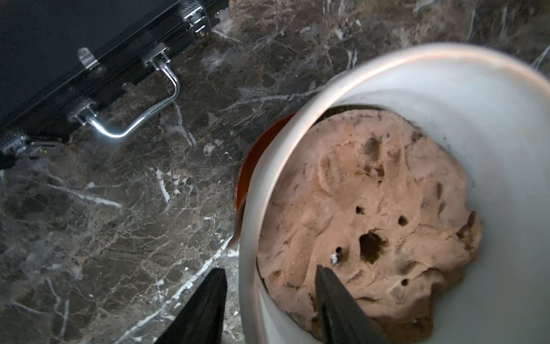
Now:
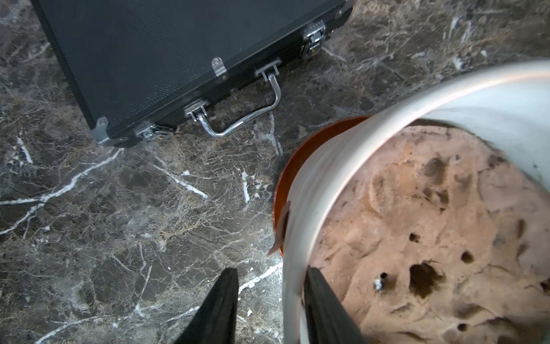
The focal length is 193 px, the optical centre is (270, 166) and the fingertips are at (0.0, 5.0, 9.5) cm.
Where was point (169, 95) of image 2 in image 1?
[32, 97]
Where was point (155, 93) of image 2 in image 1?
[13, 97]
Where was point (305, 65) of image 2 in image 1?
[202, 50]
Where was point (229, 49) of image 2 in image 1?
[97, 38]
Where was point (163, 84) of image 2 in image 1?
[21, 85]
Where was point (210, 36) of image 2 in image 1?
[72, 25]
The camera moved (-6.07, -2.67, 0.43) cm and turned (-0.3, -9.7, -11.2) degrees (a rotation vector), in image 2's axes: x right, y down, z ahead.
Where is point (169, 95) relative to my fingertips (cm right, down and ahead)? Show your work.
In image 1: (32, 97)
Lens distortion: small
Without the rotation = (32, 97) rotated by (0.3, 9.7, 11.2) degrees = (114, 72)
Disparity in x = 114 - 169 = -55 px
Pixels from centre = 114 - 270 = -156 px
Depth = (focal length × move right - pixels from centre × move ahead) / disparity = (193 × (-6.07) - (-156) × 0.43) / (-55) = (-1171.51 - (-67.08)) / (-55) = -1104.43 / (-55) = 20.1 cm
Right of the camera ≈ -10.5 cm
Down from the camera ≈ -6.9 cm
From the fingertips = (right, down, depth) - fingertips = (-10.5, -6.9, 20.1) - (0.0, 5.0, 9.5) = (-10.5, -11.9, 10.6) cm
Between the fingers? no
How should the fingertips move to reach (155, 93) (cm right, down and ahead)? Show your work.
In image 1: (13, 97)
Lens distortion: small
Without the rotation = (13, 97) rotated by (0.3, 9.7, 11.2) degrees = (101, 70)
Disparity in x = 101 - 155 = -54 px
Pixels from centre = 101 - 270 = -169 px
Depth = (focal length × move right - pixels from centre × move ahead) / disparity = (193 × (-6.07) - (-169) × 0.43) / (-54) = (-1171.51 - (-72.67)) / (-54) = -1098.84 / (-54) = 20.3 cm
Right of the camera ≈ -12.0 cm
Down from the camera ≈ -7.2 cm
From the fingertips = (right, down, depth) - fingertips = (-12.0, -7.2, 20.3) - (0.0, 5.0, 9.5) = (-12.0, -12.2, 10.8) cm
Between the fingers? no
